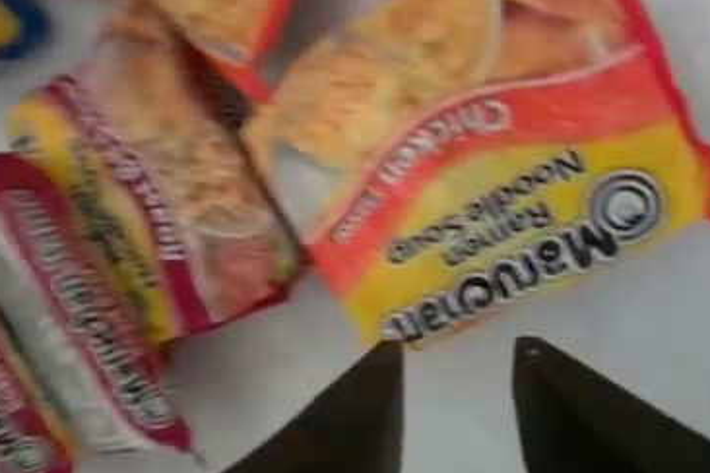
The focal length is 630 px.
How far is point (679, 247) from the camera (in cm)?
21.0
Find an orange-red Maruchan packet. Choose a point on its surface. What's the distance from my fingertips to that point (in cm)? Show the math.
Where the fingertips would meet: pixel (454, 362), depth ~ 10.9 cm
Orange-red Maruchan packet: pixel (484, 156), depth ~ 19.1 cm
Forward = object depth - fingertip depth = 19.1 - 10.9 = 8.2 cm
Right of the fingertips ~ 1.7 cm
Down from the fingertips ~ -4.9 cm
Distance = sqrt(forward**2 + right**2 + down**2) = sqrt(8.2**2 + 1.7**2 + (-4.9)**2) = 9.7 cm
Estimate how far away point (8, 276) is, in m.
0.237
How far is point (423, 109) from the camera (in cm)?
19.1
